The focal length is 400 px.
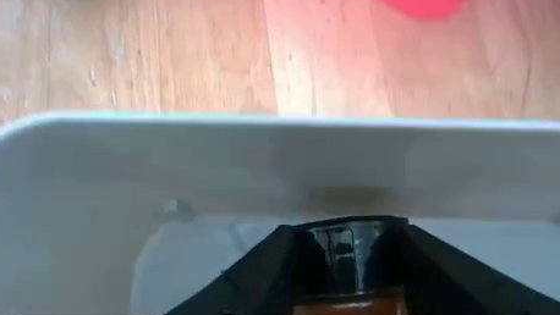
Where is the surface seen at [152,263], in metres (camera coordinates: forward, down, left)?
(0.139, 0.037, 0.044)

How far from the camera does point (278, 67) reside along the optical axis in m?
0.159

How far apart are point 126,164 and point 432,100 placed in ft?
0.373

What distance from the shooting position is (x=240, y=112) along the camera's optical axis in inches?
6.09

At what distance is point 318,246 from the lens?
0.089m

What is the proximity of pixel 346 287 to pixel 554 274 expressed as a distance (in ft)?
0.318

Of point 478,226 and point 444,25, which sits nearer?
point 478,226

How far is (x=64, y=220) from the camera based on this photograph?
0.099m

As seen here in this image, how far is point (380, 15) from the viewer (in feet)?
0.532

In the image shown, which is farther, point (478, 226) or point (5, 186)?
point (478, 226)

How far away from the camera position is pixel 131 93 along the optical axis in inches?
6.25

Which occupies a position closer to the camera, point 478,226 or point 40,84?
point 478,226

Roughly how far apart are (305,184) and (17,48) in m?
0.136

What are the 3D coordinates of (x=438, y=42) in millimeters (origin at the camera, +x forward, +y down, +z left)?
(158, -47, -65)

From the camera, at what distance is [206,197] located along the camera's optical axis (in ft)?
0.394

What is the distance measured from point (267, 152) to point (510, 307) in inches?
2.18

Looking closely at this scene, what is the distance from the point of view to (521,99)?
5.90 inches
